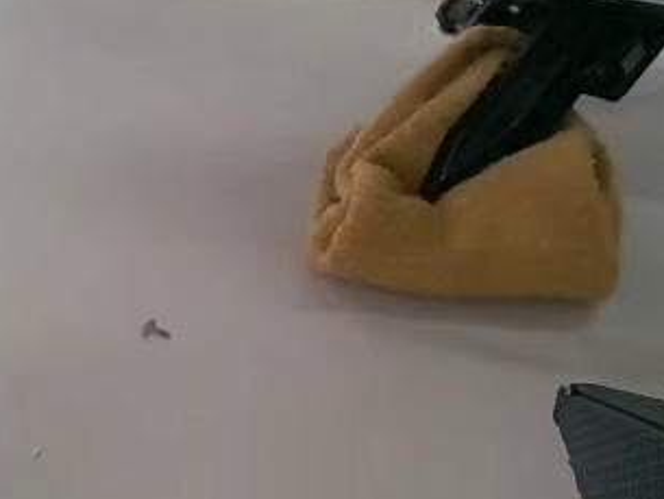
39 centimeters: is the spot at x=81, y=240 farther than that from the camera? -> No.
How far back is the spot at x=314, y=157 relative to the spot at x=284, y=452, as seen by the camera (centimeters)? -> 10.3 centimeters.
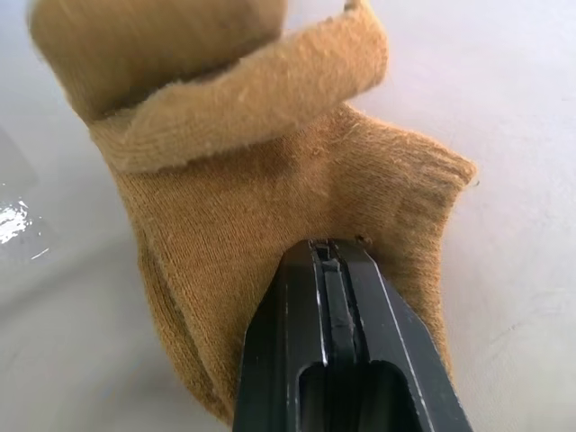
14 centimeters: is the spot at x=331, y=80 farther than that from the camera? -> No.
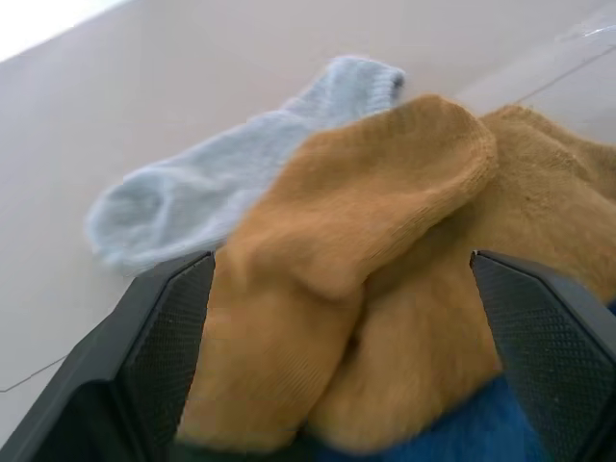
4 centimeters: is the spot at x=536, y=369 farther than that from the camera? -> Yes.
